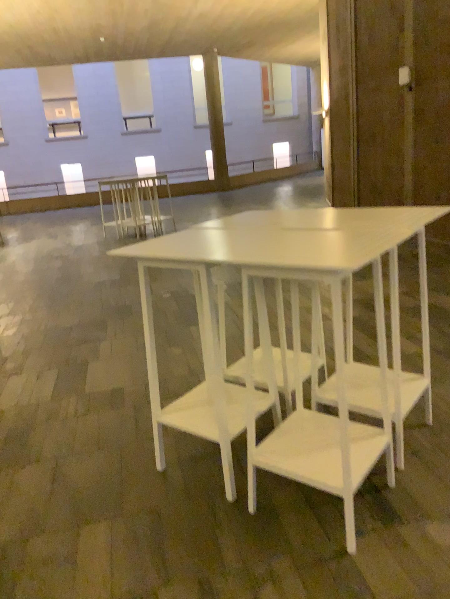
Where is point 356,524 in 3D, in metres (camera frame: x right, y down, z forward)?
(0.55, 0.97, 2.09)

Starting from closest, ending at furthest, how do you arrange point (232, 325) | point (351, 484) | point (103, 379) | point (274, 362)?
point (351, 484) → point (274, 362) → point (103, 379) → point (232, 325)

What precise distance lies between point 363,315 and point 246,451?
8.29 ft

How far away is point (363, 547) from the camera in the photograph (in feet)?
6.45

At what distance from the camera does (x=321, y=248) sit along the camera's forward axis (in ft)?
6.35

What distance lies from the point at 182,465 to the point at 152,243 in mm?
1180

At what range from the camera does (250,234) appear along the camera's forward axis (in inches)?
91.3

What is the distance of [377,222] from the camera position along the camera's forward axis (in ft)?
7.52

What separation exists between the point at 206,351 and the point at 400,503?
114 centimetres

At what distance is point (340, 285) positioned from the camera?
172 centimetres

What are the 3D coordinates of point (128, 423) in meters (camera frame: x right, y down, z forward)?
(-0.59, 0.81, 3.08)

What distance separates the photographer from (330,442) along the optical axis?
2191 millimetres

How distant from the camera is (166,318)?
191 inches

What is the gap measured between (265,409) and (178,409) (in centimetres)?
47

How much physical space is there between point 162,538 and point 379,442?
3.37 ft

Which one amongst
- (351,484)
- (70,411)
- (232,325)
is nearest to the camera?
(351,484)

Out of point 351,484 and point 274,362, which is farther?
point 274,362

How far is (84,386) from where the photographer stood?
3.65 meters

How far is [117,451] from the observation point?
2.80m

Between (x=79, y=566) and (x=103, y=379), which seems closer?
(x=79, y=566)

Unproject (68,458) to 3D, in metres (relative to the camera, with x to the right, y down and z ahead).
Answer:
(-0.87, 0.93, 2.78)

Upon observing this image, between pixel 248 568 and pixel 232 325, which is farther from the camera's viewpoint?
pixel 232 325

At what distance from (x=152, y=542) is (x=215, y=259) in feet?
4.02
